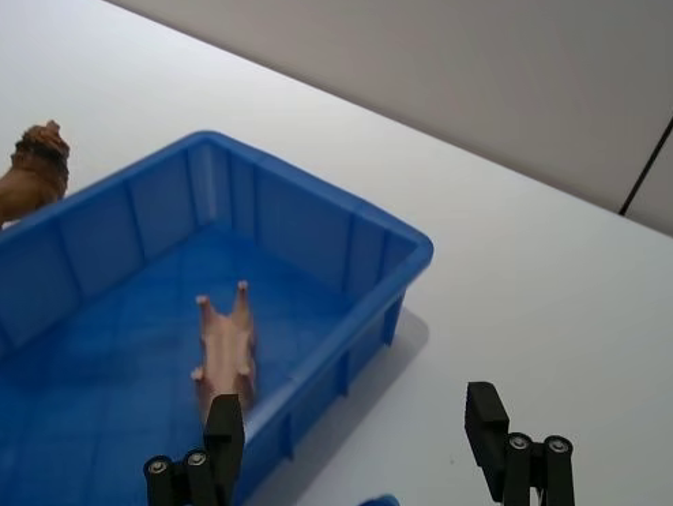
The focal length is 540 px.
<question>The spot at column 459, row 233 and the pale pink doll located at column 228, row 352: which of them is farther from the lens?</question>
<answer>the spot at column 459, row 233</answer>
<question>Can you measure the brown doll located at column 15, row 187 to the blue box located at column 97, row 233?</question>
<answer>7.5cm</answer>
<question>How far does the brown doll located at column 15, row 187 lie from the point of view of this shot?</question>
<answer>33.7cm</answer>
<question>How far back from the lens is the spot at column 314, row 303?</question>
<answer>34.8cm</answer>
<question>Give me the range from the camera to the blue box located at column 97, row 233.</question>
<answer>30.9cm</answer>
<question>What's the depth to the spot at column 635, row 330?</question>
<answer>35.9cm</answer>
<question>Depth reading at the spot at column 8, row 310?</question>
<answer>28.1cm</answer>
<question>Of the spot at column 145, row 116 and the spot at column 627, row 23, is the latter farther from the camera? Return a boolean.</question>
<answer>false</answer>
